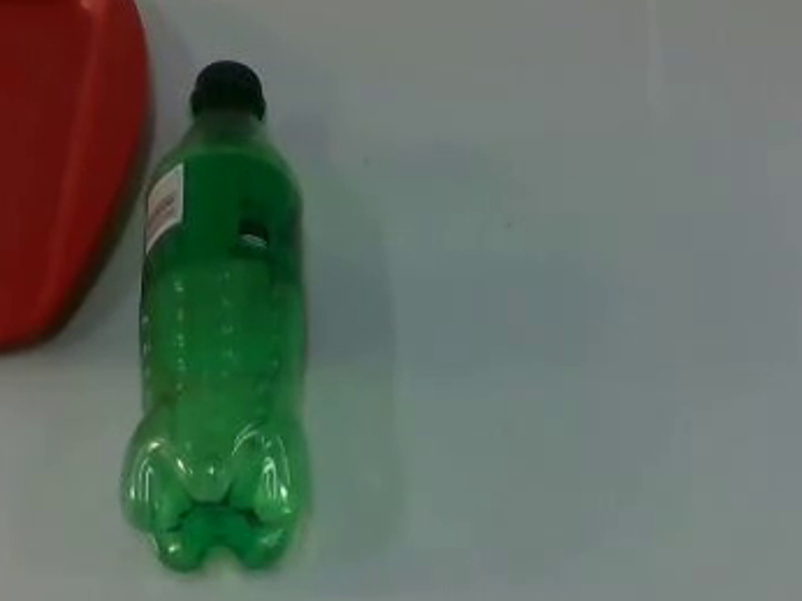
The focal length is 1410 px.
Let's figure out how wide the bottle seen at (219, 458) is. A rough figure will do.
~2 inches
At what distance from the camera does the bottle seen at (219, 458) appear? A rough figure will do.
~18 inches
